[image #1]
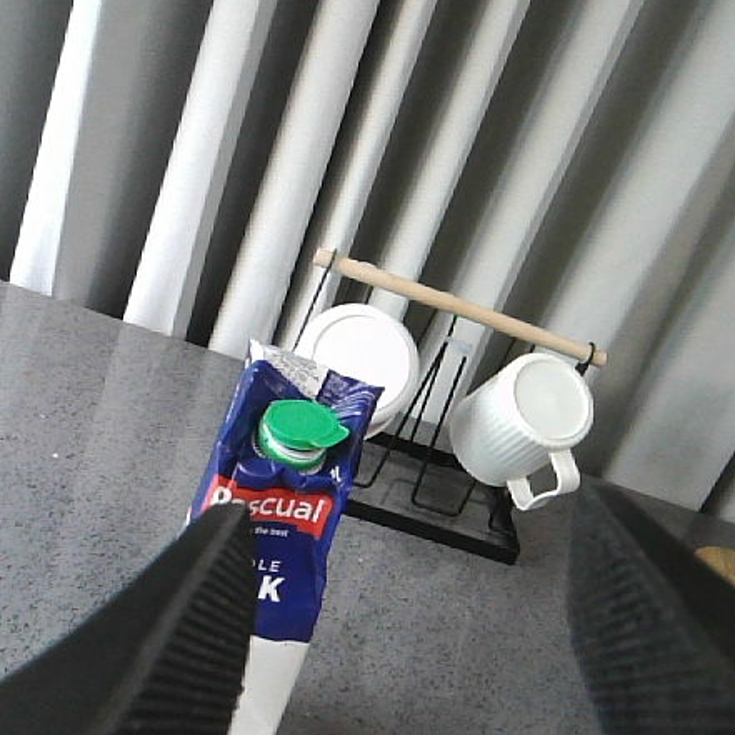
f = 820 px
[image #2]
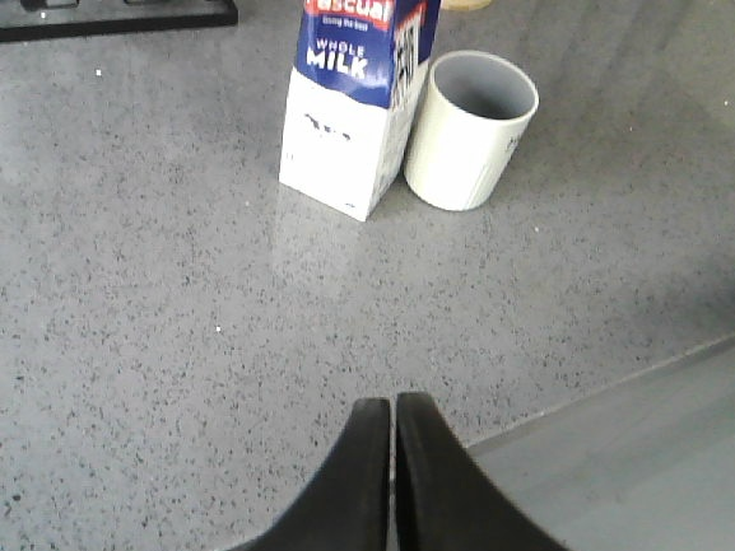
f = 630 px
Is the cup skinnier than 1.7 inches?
no

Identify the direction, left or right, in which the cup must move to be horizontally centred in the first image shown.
left

